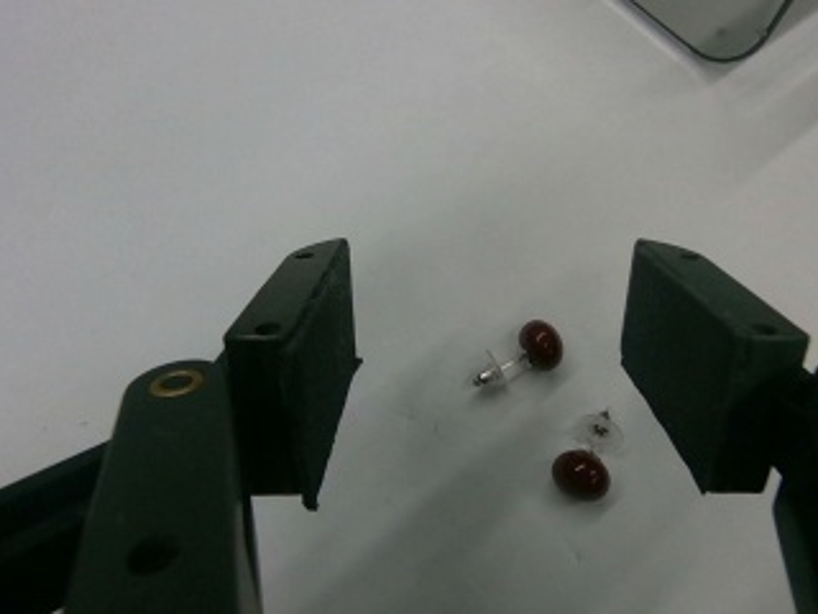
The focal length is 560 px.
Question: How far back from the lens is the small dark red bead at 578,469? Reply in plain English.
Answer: Somewhere near 11.1 centimeters.

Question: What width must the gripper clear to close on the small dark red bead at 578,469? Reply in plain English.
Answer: Just about 1.1 centimeters.

